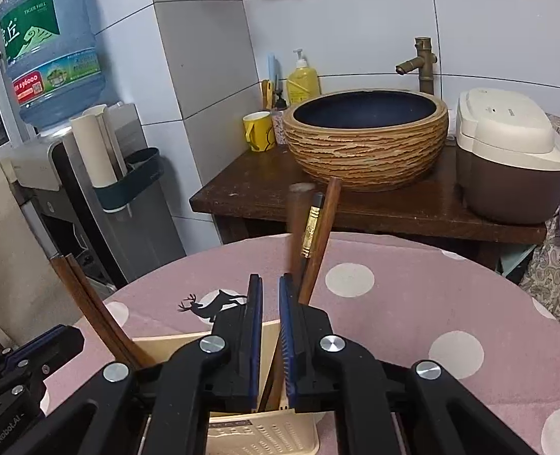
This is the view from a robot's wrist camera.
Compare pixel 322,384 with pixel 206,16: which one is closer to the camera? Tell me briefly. Between pixel 322,384 and pixel 206,16, the lens is nearest to pixel 322,384.
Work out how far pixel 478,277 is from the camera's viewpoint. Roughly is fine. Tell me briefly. Seen from the camera, pixel 478,277 lies at a depth of 0.38 meters.
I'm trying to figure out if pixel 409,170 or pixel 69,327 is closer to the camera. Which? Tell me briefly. Between pixel 409,170 and pixel 69,327, the one closer to the camera is pixel 69,327.
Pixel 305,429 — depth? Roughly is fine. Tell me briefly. Pixel 305,429 is at a depth of 0.19 meters.
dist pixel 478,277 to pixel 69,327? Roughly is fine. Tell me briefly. The straight-line distance between pixel 478,277 and pixel 69,327 is 0.47 meters.
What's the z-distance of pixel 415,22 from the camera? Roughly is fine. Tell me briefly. The distance from the camera to pixel 415,22 is 0.66 meters.
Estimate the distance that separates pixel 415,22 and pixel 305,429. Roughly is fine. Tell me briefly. The Euclidean distance from pixel 415,22 to pixel 305,429 measures 0.92 meters.
